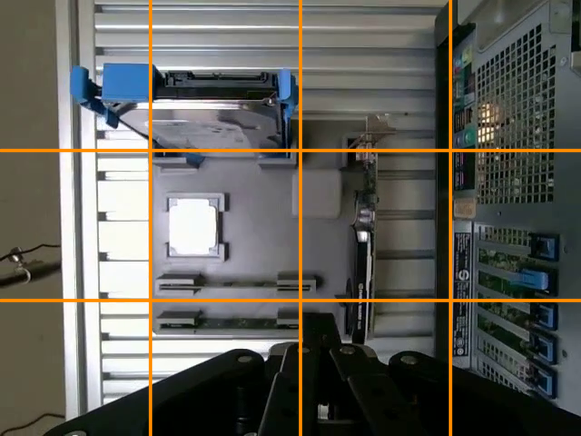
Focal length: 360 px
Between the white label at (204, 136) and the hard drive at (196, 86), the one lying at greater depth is the white label.
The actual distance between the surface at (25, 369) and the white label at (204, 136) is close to 1471 millimeters.
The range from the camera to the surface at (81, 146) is 351 millimeters.
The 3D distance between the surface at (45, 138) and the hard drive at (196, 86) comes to 1354 millimeters.
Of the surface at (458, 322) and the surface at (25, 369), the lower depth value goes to the surface at (458, 322).
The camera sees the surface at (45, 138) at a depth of 1251 millimeters.
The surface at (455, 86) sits 322 millimeters from the camera.
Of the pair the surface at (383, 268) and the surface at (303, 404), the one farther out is the surface at (383, 268).
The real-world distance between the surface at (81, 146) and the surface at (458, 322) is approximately 406 millimeters.
